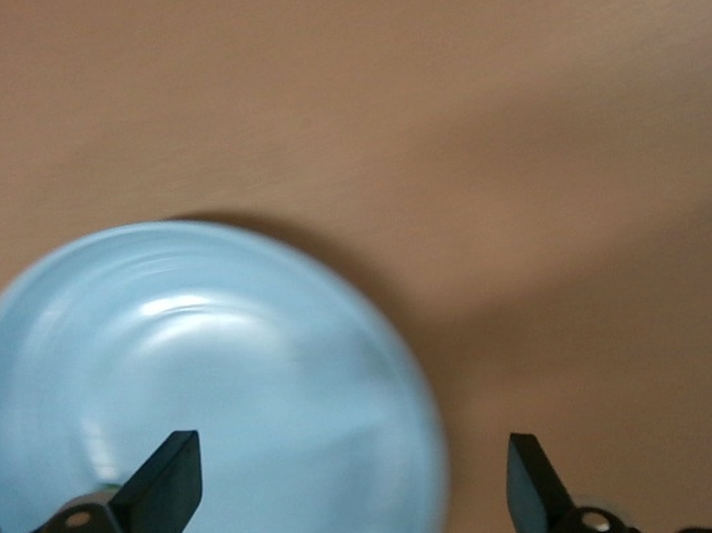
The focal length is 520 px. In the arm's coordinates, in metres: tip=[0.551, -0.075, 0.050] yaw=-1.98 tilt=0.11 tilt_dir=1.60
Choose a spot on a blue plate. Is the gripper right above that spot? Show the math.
Blue plate: pixel (147, 330)
Going straight down, the gripper lands at: (373, 402)
Error right in the image ~ -0.096 m
Error up in the image ~ 0.028 m
Image right, in the arm's axes = (cos(yaw), sin(yaw)) = (cos(-1.98), sin(-1.98)) = (-0.398, -0.917)
Image up, in the arm's axes = (-sin(yaw), cos(yaw)) = (0.917, -0.398)
Move = error right * image right + error up * image up = -0.096 * (-0.398, -0.917) + 0.028 * (0.917, -0.398) = (0.064, 0.077) m
New position = tip + move = (0.551, -0.075) + (0.064, 0.077) = (0.615, 0.002) m
Distance to move = sqrt(0.064**2 + 0.077**2) = 0.100 m
Lined up (within 0.02 m)? 0.100 >= 0.02, so no
